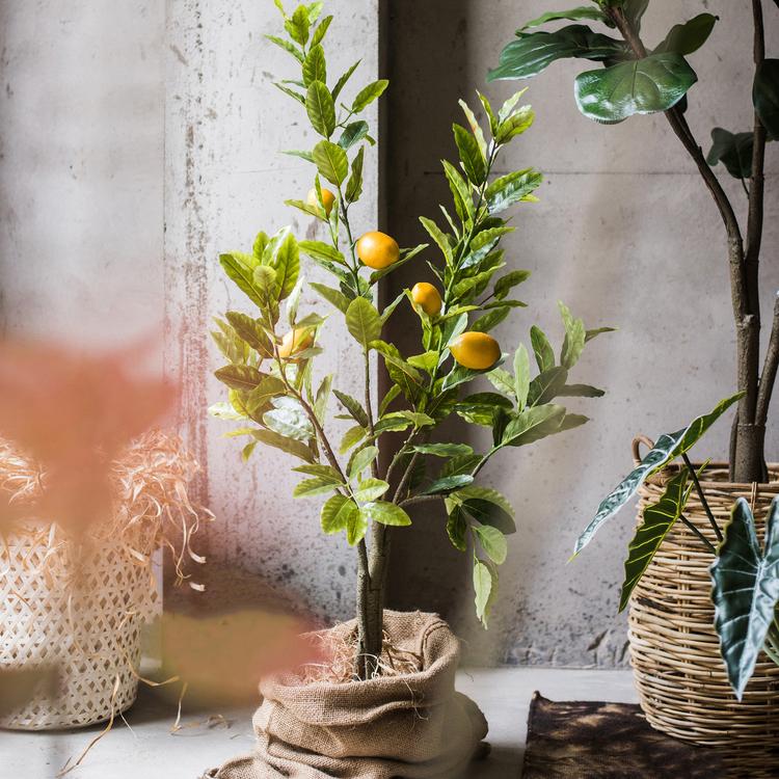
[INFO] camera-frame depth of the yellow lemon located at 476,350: 6 ft
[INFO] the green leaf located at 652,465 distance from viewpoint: 5 ft
